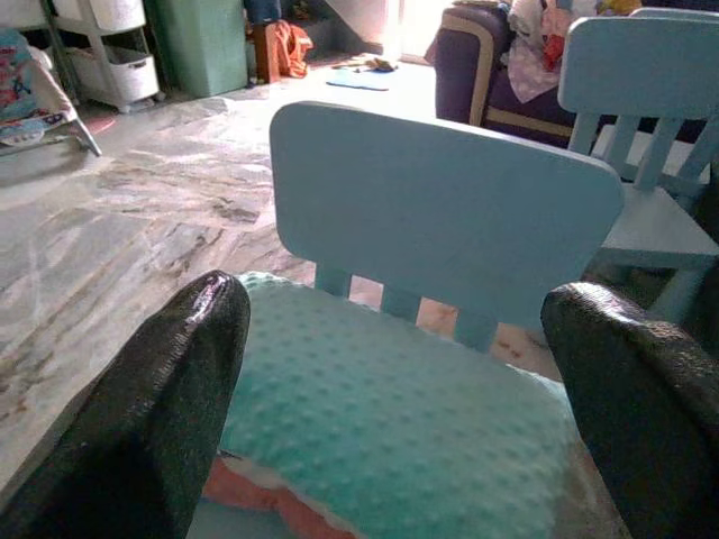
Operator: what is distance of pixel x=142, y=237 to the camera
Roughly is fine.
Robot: 144 centimeters.
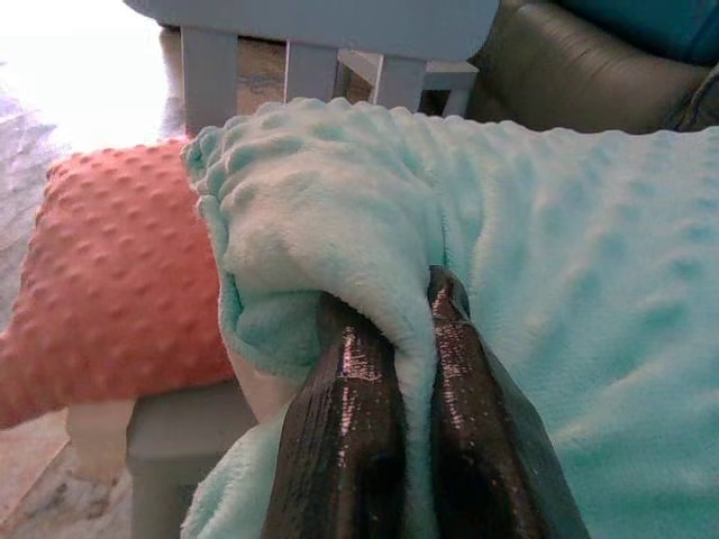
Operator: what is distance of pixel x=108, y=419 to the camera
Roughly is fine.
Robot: 28 centimeters.
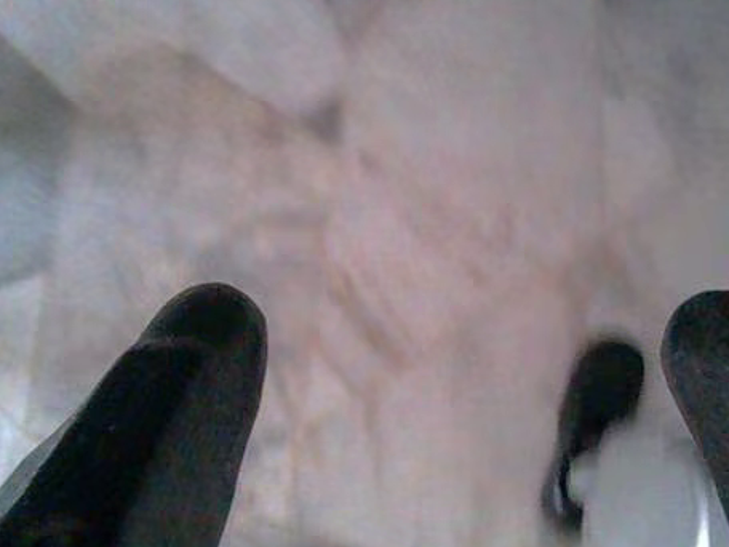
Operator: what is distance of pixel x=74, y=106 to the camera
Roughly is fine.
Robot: 81 centimeters.
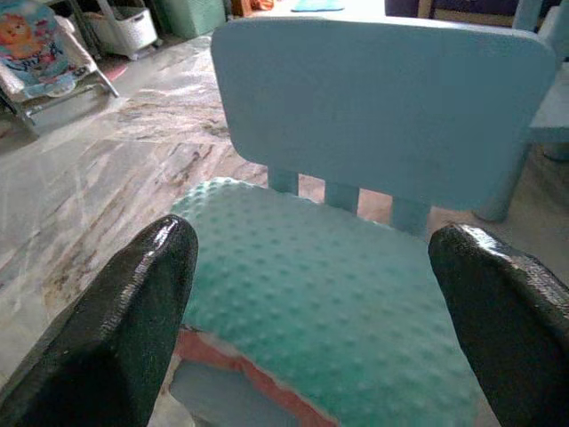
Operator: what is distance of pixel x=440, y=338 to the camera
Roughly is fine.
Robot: 32 centimeters.
